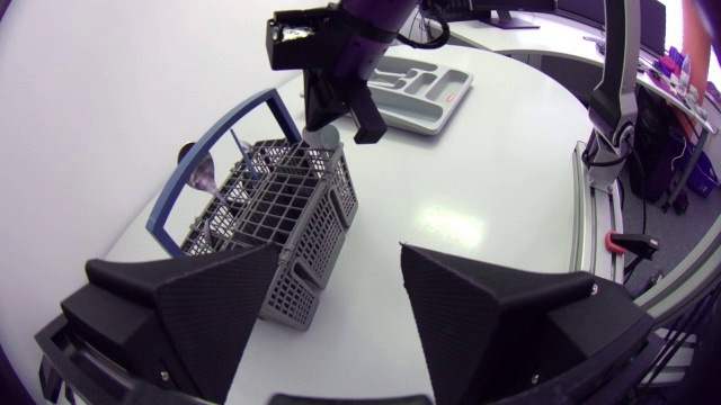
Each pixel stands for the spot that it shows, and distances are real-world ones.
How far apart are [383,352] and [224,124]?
29.3 centimetres

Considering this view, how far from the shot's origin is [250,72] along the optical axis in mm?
740

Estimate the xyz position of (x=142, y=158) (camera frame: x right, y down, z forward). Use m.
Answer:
(-0.566, -0.070, 0.526)

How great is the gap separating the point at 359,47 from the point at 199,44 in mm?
655

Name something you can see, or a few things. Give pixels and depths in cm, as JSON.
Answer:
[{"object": "handle", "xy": [225, 124], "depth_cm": 22.0}, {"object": "basket", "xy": [282, 208], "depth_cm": 26.4}, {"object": "spoon", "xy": [203, 174], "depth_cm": 24.4}]

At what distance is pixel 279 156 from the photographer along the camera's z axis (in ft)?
1.048

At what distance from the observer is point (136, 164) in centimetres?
51.5

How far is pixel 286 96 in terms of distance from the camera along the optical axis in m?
0.756

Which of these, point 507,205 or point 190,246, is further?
point 507,205

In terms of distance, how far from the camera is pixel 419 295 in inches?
3.35

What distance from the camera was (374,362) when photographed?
0.767 feet

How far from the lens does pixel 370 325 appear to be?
0.267m

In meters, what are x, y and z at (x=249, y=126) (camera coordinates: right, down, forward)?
(-0.286, -0.163, 0.678)

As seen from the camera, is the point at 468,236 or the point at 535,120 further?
the point at 535,120

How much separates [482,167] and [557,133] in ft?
0.744

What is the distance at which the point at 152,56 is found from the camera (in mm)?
458

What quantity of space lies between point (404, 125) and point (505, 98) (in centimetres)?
28.9

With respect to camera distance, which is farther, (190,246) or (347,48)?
(190,246)
